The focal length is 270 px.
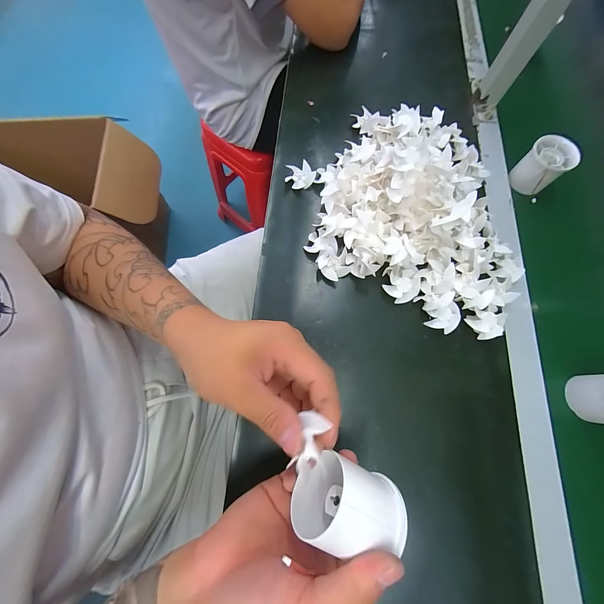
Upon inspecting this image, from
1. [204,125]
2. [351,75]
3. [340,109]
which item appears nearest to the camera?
[340,109]

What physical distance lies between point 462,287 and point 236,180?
3.616 feet

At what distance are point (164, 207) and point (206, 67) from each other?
0.79m

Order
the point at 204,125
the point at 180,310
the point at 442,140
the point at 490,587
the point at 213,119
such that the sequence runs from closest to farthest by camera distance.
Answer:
the point at 180,310 → the point at 490,587 → the point at 442,140 → the point at 213,119 → the point at 204,125

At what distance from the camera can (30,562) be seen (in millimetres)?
185

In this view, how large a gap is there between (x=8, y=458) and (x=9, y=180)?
216 mm

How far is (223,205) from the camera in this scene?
1.07m

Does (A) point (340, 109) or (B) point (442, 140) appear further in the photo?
(A) point (340, 109)

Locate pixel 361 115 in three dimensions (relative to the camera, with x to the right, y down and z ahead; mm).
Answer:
(91, -285, 409)

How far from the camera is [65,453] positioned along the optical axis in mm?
215

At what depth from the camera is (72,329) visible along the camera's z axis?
247 mm

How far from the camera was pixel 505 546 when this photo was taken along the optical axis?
257mm

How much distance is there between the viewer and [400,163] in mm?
292

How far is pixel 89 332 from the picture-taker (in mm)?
269

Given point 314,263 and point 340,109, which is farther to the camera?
point 340,109

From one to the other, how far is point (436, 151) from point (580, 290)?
0.86 meters

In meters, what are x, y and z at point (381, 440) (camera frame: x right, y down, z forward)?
(0.085, 0.148, 0.286)

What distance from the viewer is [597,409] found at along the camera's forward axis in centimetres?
29.0

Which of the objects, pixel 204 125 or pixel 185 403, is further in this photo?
pixel 204 125

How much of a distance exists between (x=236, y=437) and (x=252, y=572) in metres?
0.26

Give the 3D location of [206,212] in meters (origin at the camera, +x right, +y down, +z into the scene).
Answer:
(-0.624, -0.580, 1.746)

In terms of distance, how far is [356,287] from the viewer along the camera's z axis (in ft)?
1.11

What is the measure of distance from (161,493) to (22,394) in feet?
0.71
